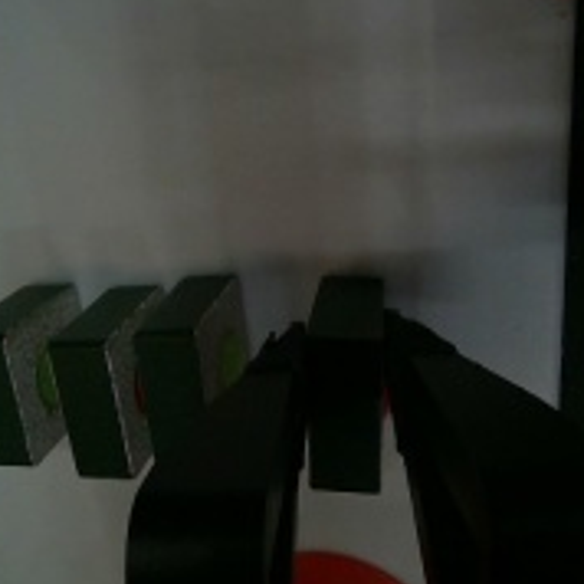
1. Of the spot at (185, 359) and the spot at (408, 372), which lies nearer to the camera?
spot at (408, 372)
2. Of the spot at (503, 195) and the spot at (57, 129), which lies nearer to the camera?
spot at (503, 195)
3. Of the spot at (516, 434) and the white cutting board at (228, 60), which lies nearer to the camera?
spot at (516, 434)
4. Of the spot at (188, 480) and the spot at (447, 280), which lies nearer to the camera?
spot at (188, 480)
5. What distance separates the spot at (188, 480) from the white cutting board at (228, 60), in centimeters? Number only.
10.4
